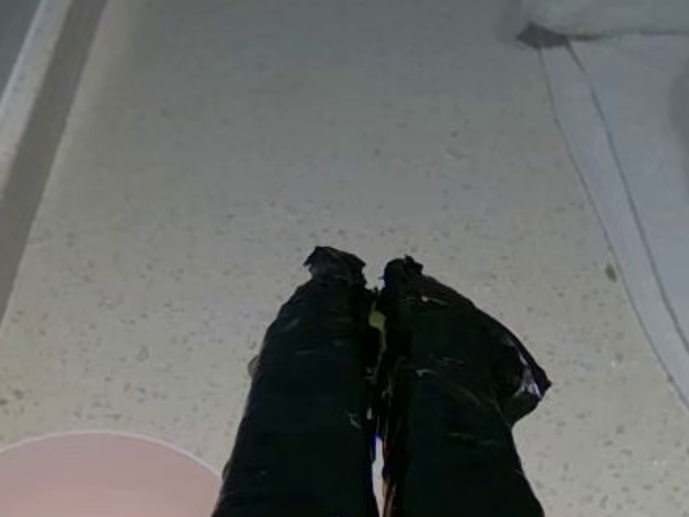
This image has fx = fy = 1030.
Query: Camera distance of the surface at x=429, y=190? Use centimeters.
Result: 50 centimetres
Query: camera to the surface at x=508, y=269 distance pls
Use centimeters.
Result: 46 centimetres
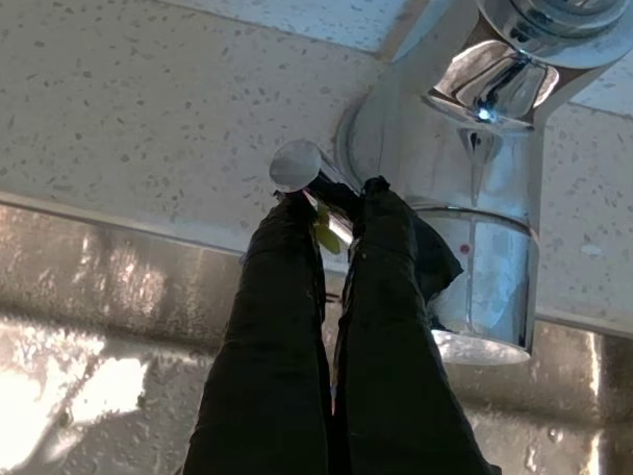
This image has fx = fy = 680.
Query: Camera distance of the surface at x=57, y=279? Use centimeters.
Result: 32 centimetres
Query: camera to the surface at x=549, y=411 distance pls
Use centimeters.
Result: 44 centimetres
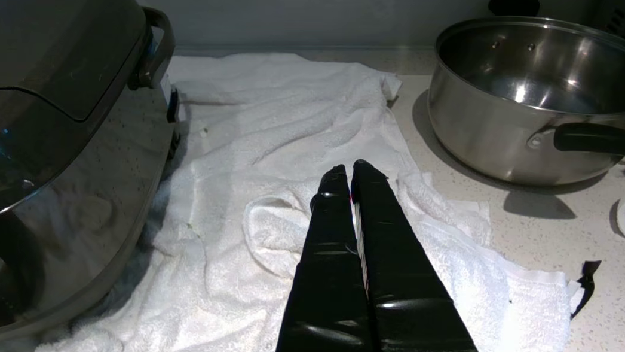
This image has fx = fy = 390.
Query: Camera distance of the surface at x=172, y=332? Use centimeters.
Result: 30 centimetres
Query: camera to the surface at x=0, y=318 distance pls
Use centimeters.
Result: 25 centimetres
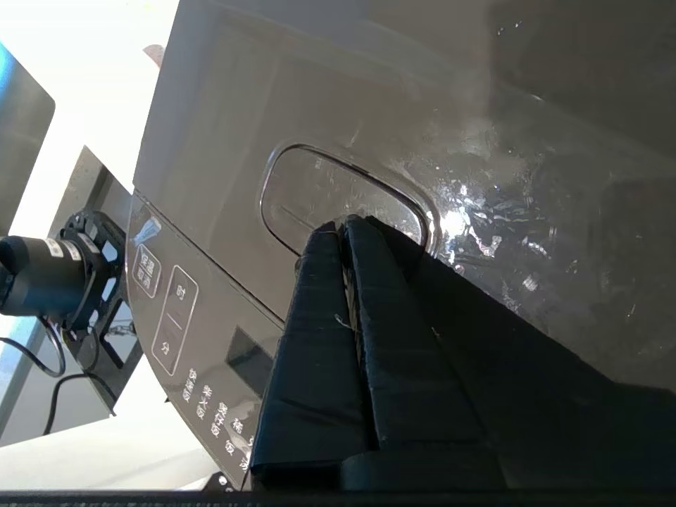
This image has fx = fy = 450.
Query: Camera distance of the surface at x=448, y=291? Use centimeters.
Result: 13 centimetres
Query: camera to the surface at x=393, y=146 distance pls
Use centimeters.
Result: 13 centimetres
